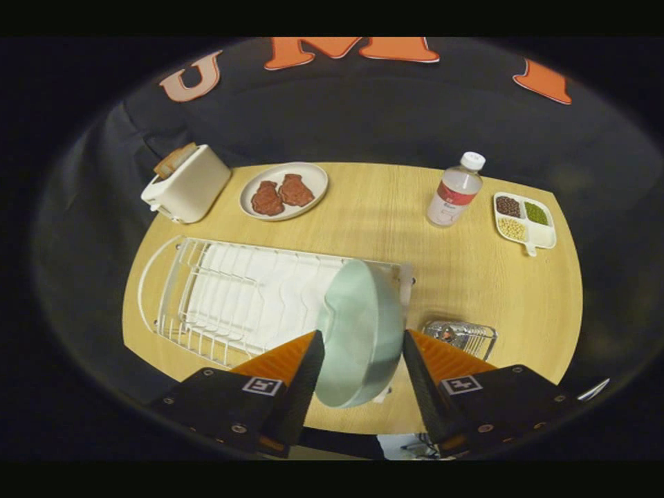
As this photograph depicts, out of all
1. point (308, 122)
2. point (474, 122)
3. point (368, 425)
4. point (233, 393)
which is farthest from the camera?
point (308, 122)

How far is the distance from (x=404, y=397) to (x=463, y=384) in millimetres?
280

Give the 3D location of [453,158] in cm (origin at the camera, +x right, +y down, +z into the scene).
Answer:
(27.1, -24.6, 42.8)

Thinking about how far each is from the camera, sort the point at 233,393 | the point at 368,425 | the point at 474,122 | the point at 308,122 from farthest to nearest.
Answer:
the point at 308,122, the point at 474,122, the point at 368,425, the point at 233,393

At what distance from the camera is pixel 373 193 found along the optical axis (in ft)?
1.398

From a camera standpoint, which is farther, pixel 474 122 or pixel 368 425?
pixel 474 122

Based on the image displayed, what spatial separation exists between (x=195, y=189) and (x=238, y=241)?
0.182 m

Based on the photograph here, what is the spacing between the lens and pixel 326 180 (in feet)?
1.412

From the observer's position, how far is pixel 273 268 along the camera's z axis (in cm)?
38.9

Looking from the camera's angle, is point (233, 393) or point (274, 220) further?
point (274, 220)

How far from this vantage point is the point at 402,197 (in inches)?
16.14

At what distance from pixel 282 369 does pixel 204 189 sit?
1.662ft

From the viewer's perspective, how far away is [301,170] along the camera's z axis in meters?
0.471

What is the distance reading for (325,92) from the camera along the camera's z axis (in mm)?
369

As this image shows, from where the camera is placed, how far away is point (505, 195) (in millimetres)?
359

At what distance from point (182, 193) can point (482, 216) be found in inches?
24.18

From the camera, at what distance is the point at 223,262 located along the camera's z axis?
0.414m

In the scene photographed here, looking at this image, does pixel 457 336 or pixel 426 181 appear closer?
pixel 457 336

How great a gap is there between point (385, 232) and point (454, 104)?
34.3cm

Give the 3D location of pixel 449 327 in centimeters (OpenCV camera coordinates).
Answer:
(16.1, 12.5, 26.5)

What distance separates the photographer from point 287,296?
36.3 centimetres

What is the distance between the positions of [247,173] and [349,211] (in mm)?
305

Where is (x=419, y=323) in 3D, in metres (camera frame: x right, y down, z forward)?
(0.133, 0.132, 0.313)
